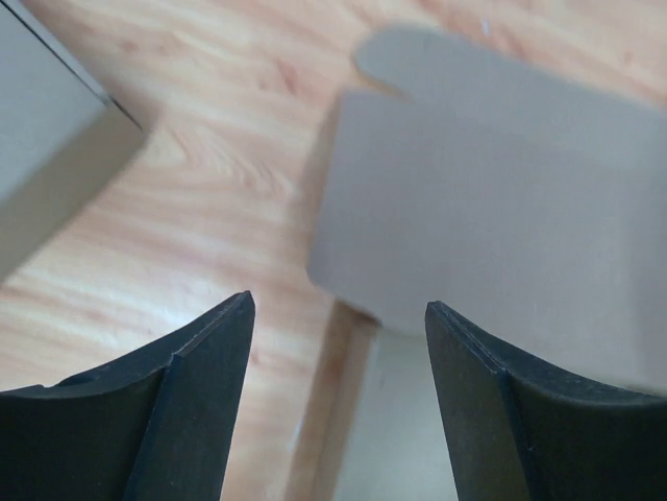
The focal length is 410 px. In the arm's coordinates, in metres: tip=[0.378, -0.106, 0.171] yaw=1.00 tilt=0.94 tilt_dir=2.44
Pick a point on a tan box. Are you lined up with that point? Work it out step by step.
Tan box: pixel (68, 138)
Where the gripper would land if lowered vertically: (302, 289)
Offset right in the picture ~ -0.137 m
Offset up in the picture ~ 0.082 m
Picture right, in the arm's axes = (cos(yaw), sin(yaw)) = (cos(1.00), sin(1.00)) = (0.540, 0.841)
Picture up, in the arm's axes = (-sin(yaw), cos(yaw)) = (-0.841, 0.540)
Move = offset right * picture right + offset up * picture up = -0.137 * (0.540, 0.841) + 0.082 * (-0.841, 0.540) = (-0.143, -0.071) m
New position = tip + move = (0.378, -0.106) + (-0.143, -0.071) = (0.235, -0.177) m
Length of the move = sqrt((-0.143)**2 + (-0.071)**2) = 0.160 m
Lined up (within 0.02 m)? 0.160 >= 0.02, so no
